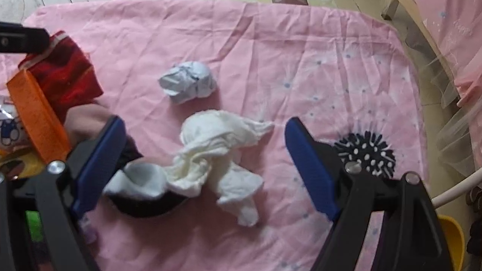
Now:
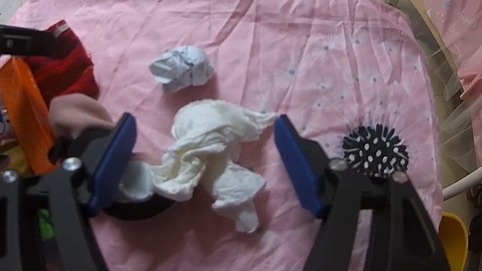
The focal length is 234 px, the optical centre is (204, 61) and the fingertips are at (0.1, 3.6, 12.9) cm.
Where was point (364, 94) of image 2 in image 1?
[354, 104]
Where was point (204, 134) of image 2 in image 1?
[210, 139]
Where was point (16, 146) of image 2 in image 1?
[30, 152]
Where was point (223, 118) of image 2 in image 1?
[226, 125]
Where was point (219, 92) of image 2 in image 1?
[222, 103]
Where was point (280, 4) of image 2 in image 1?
[277, 22]
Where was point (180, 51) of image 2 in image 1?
[186, 67]
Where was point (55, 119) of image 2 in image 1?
[72, 127]
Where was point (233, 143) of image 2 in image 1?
[235, 147]
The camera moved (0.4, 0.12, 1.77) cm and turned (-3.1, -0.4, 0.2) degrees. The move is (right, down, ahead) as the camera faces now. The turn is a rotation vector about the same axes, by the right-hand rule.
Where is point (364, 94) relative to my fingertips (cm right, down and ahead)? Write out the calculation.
Match in image 1: (354, 104)
Lens distortion: too large to triangulate
Depth ≈ 13.5 cm
Right of the camera ≈ 11.2 cm
Down from the camera ≈ 2.3 cm
Offset = (right, down, depth) - fingertips = (11.2, 2.3, 13.5) - (0.1, 3.6, 12.9) = (11.1, -1.3, 0.6) cm
Between the fingers? no
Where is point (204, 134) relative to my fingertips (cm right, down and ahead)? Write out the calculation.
Match in image 1: (210, 139)
Lens distortion: small
Corrected for the turn = (210, 139) rotated by (3.1, 0.4, -0.2) degrees = (212, 125)
Parallax in y = 125 - 134 = -9 px, too small to triangulate
Depth ≈ 10.5 cm
Right of the camera = (x - centre x) · depth / focal length = (204 - 204) · 10.5 / 234 = 0.0 cm
Down from the camera = (y - centre y) · depth / focal length = (134 - 61) · 10.5 / 234 = 3.3 cm
Offset = (right, down, depth) - fingertips = (0.0, 3.3, 10.5) - (0.1, 3.6, 12.9) = (-0.1, -0.3, -2.4) cm
Between the fingers? yes
